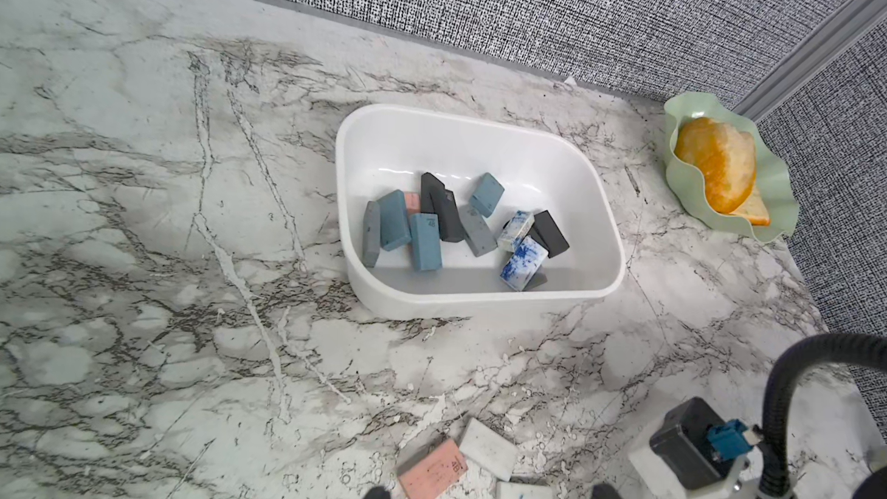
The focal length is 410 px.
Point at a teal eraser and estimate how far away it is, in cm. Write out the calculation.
Position in the image: (393, 203)
Opposite edges: (388, 194), (397, 247)
Size in pixels = sqrt((397 - 388)**2 + (247 - 194)**2) = 54 px
Physical size ~ 4.4 cm
Depth = focal length * physical size / size in pixels = 410 * 4.4 / 54 = 33.4 cm
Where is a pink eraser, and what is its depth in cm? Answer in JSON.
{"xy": [437, 471], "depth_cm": 27.7}
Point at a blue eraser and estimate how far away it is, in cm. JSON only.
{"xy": [425, 223], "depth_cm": 33.4}
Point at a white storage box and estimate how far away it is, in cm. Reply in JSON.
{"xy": [396, 142], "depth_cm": 34.8}
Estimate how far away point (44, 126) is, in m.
0.27
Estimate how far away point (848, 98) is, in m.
0.62
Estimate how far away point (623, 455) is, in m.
0.35
